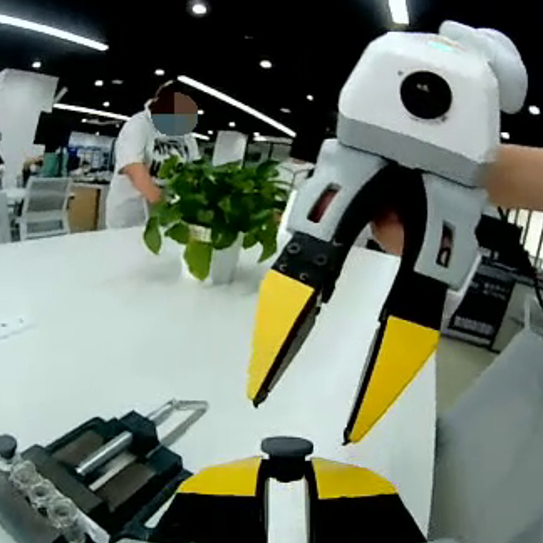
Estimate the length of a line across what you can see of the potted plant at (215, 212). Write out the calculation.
Physical span ≈ 26.6 cm
Edge pixels: (212, 282), (217, 166)
Span in pixels = sqrt((217 - 212)^2 + (282 - 166)^2) = 116 px
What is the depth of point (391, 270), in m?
1.415
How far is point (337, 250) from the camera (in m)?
0.141
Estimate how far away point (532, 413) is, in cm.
26.0
